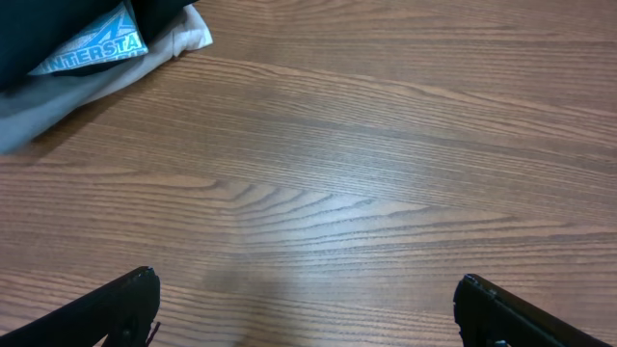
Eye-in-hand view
What do the fingertips have to move, sideways, up/down and forward/back, to reach the black garment at (x=40, y=22)? Roughly is fine. 22 cm to the left, 7 cm up and 20 cm forward.
Can you tell me the distance from the gripper's fingers to the cloth at (x=37, y=102)? Roughly is fine. About 35 cm.
